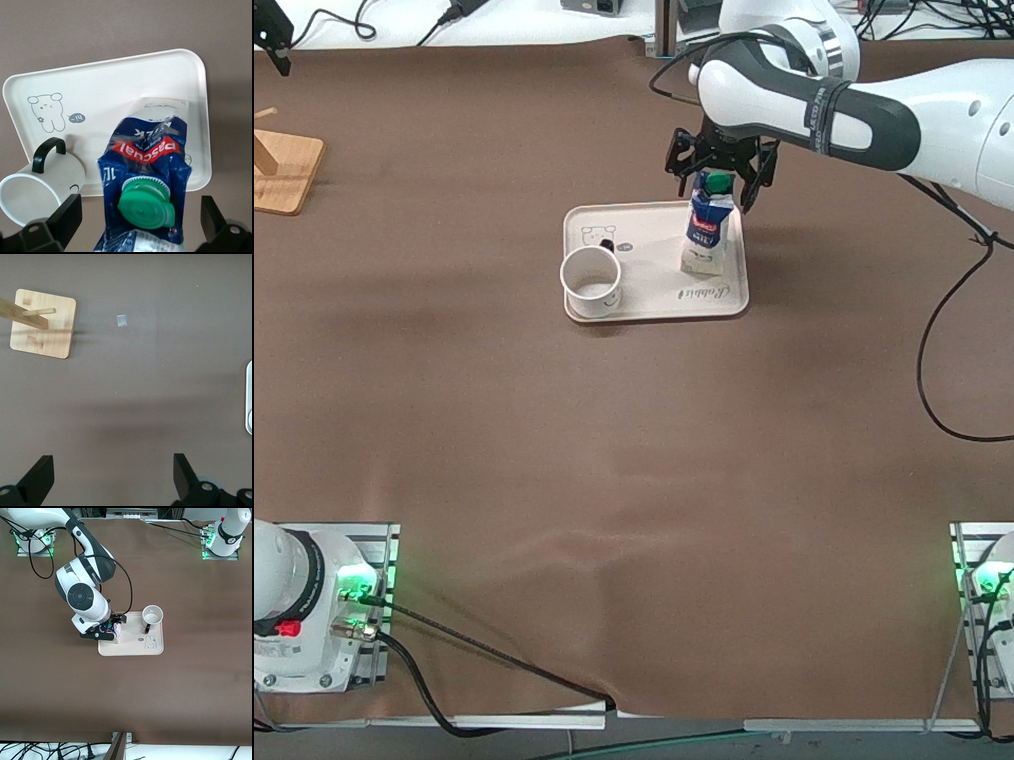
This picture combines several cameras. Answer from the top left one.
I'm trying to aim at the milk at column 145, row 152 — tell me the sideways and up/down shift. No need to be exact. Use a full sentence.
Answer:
Along its own axes, the gripper should go toward the milk at column 145, row 152 by 0 centimeters to the right and 4 centimeters up.
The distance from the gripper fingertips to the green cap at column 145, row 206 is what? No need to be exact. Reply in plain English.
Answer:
Distance from the fingertips to the green cap at column 145, row 206: 5 centimeters.
